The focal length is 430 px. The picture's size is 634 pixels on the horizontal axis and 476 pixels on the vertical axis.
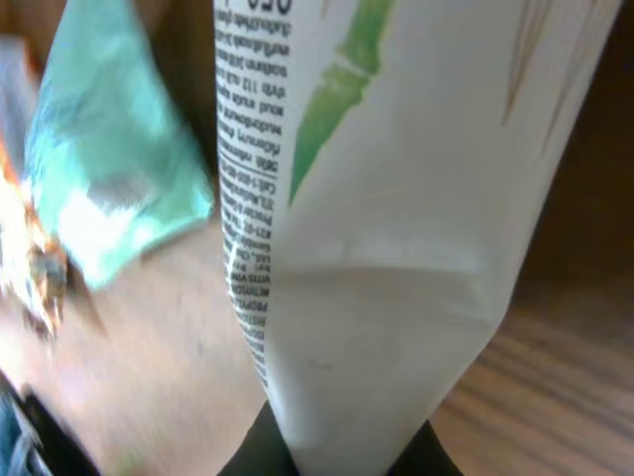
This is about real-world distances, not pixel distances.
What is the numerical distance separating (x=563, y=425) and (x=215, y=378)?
0.489 ft

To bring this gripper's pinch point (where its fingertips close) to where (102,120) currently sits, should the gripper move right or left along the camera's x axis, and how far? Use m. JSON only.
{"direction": "left", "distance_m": 0.067}

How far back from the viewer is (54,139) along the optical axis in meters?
0.13

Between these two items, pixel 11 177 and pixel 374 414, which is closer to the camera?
pixel 374 414

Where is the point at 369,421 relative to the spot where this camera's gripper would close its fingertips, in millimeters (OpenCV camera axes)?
(5, -6, -27)

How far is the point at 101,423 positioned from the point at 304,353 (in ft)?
1.24

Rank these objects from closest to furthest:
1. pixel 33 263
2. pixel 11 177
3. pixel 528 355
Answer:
1. pixel 528 355
2. pixel 11 177
3. pixel 33 263

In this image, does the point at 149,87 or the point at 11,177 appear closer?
the point at 149,87

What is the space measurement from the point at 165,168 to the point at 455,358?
0.339 feet

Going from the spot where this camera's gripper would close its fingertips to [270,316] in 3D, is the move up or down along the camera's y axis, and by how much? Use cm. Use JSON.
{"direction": "up", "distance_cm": 2.3}

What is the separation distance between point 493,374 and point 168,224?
0.327 ft

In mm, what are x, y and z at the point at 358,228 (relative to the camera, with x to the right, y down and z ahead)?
(6, -1, 58)

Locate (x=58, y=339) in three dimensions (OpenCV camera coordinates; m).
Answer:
(-0.221, 0.087, 0.375)

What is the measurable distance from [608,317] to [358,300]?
56mm

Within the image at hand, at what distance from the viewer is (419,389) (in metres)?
0.06

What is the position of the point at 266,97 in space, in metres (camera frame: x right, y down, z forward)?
(-0.006, -0.018, 0.056)

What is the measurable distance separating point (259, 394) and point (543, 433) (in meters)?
0.11

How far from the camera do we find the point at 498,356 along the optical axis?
0.327 feet

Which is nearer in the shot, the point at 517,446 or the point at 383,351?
the point at 383,351

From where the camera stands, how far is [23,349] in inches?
19.71

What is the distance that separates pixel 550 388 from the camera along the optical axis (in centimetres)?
9.3

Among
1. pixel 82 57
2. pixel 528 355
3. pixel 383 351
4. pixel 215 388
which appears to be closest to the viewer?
pixel 383 351

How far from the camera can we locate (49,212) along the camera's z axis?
0.529 ft

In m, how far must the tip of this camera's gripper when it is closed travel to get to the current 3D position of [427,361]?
0.04

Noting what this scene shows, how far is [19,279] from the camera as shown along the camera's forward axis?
316mm

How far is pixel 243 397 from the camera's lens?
188 millimetres

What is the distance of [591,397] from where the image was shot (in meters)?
0.09
